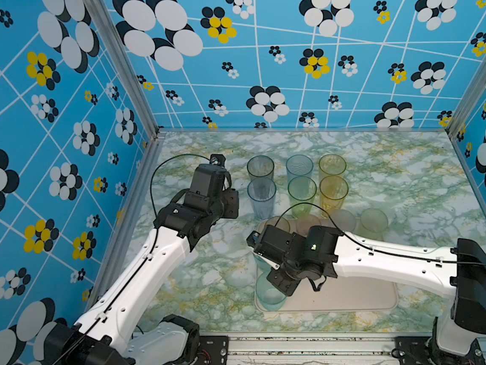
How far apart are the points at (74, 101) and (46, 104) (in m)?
0.088
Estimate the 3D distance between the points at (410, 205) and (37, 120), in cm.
104.2
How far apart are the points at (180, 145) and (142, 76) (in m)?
0.276
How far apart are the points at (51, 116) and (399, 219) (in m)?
0.993
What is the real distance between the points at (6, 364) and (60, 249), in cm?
23.4
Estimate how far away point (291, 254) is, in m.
0.570
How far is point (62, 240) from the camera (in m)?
0.773
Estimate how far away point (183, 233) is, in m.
0.522
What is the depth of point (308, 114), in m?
1.228
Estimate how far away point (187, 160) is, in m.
1.138
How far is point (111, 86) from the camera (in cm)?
99.7
